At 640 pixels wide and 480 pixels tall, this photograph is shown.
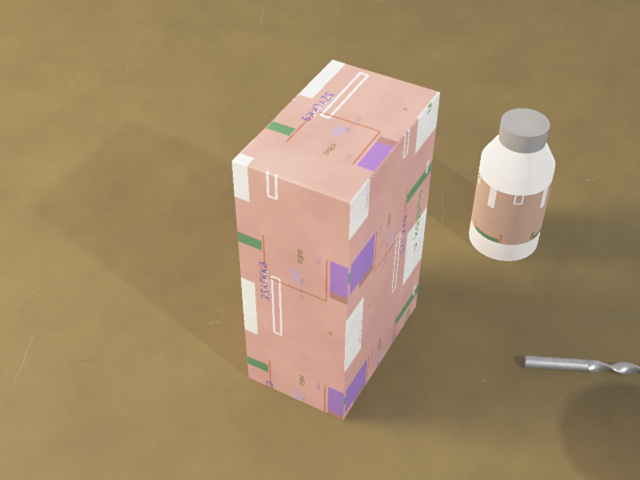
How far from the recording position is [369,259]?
18.42 inches

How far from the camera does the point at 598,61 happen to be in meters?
0.805

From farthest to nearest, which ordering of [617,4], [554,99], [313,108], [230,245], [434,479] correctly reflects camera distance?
[617,4] → [554,99] → [230,245] → [434,479] → [313,108]

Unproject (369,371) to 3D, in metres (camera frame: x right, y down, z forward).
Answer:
(0.029, 0.078, 0.543)

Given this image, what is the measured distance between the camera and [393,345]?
1.866 ft

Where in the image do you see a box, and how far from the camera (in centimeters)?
(333, 231), 43.2 centimeters

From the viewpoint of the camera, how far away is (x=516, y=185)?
0.578 metres

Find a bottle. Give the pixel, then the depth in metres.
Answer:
(513, 187), 0.580 metres

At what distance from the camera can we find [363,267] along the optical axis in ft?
1.520

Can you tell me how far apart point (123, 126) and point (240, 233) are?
302 mm

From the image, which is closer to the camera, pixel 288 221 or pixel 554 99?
pixel 288 221

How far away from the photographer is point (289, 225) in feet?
1.459

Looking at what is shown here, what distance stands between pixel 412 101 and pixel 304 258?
9.9 centimetres

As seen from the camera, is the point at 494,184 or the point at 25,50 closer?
the point at 494,184

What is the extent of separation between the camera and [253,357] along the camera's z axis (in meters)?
0.533

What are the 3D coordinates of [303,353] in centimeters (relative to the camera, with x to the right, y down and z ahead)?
(-0.9, 6.2, 50.6)

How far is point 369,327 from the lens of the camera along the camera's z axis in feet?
1.676

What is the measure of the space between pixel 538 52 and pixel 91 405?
50.4 cm

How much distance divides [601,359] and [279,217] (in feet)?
0.785
